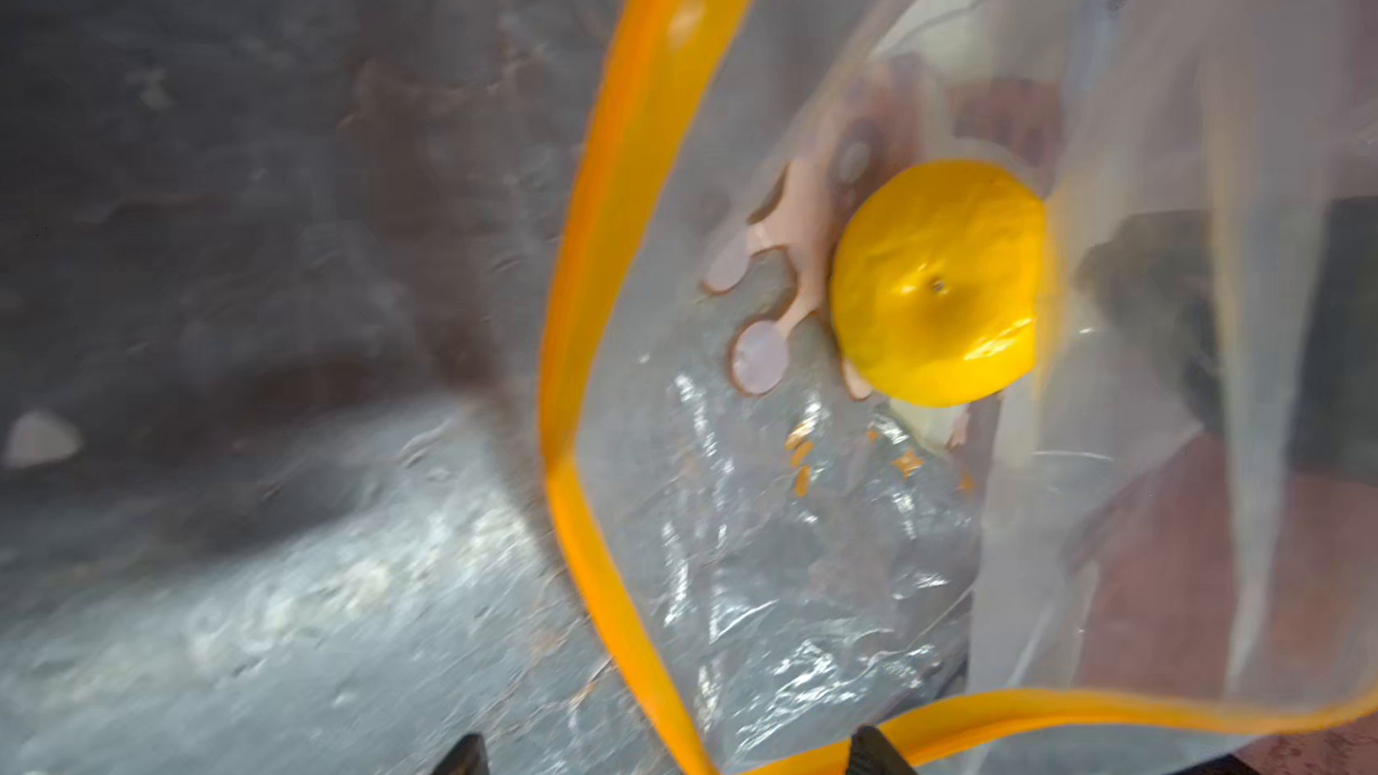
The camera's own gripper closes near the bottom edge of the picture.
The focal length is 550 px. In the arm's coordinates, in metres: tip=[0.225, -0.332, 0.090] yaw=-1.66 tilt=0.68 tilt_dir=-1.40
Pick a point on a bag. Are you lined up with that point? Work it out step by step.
Bag: at (783, 552)
Spot straight below the gripper: (498, 568)
Error right in the picture: about 0.119 m
Error up in the picture: about -0.033 m (measured parallel to the ground, though from here the point appears above the landing spot)
Picture right, in the arm's axes = (cos(yaw), sin(yaw)) = (cos(-1.66), sin(-1.66)) = (-0.089, -0.996)
Picture up, in the arm's axes = (-sin(yaw), cos(yaw)) = (0.996, -0.089)
Move = error right * picture right + error up * picture up = 0.119 * (-0.089, -0.996) + (-0.033) * (0.996, -0.089) = (-0.043, -0.116) m
Goal = tip + move = (0.225, -0.332) + (-0.043, -0.116) = (0.182, -0.448) m
Distance to move = sqrt((-0.043)^2 + (-0.116)^2) = 0.124 m
Lined up (within 0.02 m)? 0.124 >= 0.02, so no
